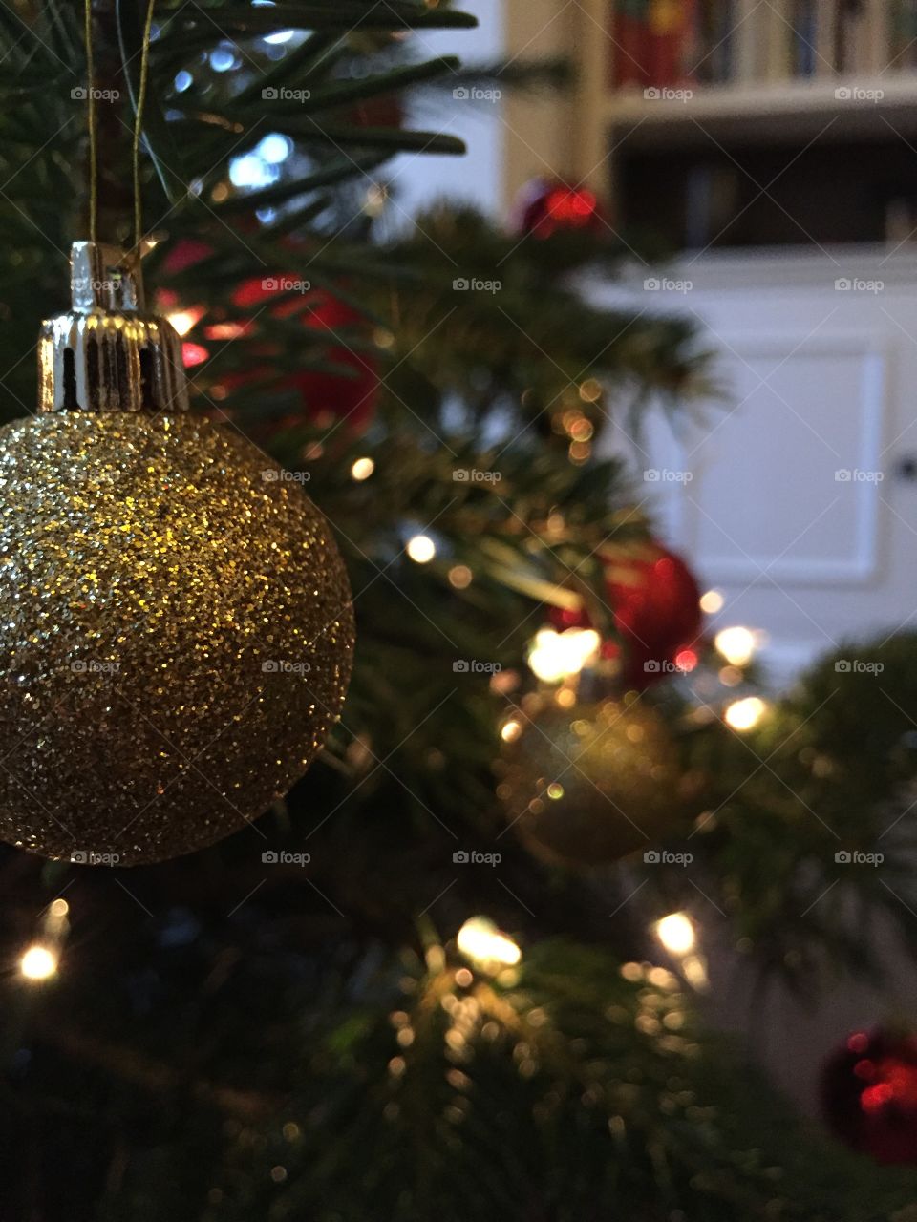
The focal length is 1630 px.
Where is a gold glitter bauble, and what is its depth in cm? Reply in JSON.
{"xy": [589, 780], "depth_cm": 45.4}
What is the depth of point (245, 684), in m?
0.304
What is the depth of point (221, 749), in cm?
30.4
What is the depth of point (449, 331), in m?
0.544
